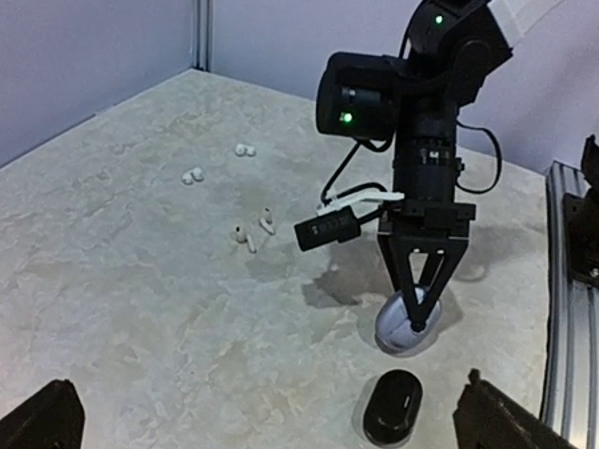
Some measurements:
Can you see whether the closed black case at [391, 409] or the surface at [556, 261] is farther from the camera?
The surface at [556, 261], it's more distant.

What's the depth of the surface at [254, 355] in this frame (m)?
Around 0.377 m.

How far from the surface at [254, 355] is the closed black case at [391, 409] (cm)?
About 12.4 cm apart.

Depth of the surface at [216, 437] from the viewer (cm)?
I'd estimate 31.3 cm.

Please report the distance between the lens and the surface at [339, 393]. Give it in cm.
Depth: 35.7 cm.

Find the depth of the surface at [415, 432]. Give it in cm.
33.4 cm or so.

